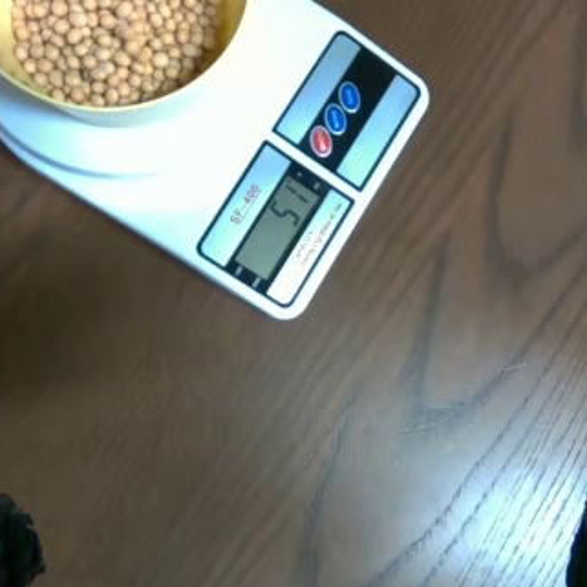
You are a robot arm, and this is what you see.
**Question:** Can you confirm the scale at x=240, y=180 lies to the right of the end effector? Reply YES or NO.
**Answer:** NO.

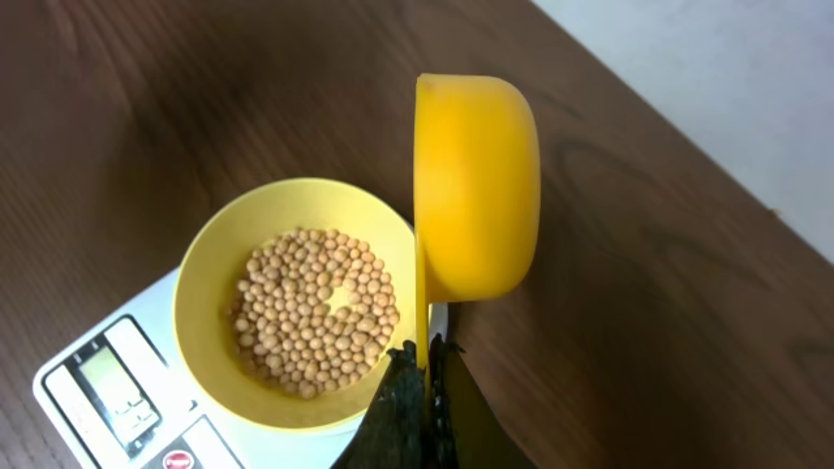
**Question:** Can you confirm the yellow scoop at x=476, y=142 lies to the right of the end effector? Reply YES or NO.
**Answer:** YES.

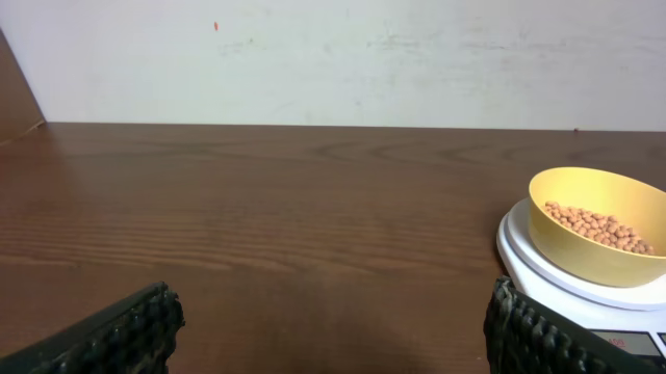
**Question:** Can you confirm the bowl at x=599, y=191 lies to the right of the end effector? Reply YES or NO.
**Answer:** YES.

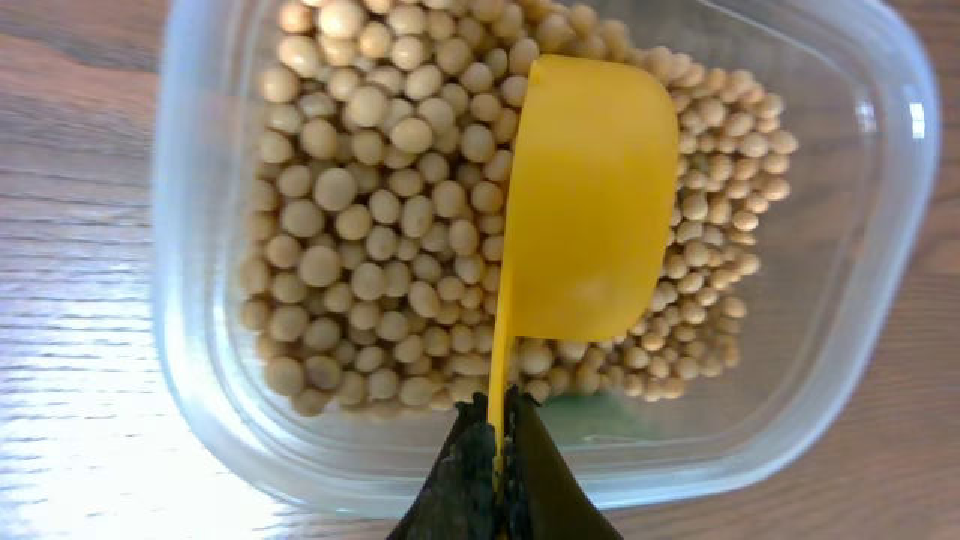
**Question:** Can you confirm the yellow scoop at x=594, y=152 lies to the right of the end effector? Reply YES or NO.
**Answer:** YES.

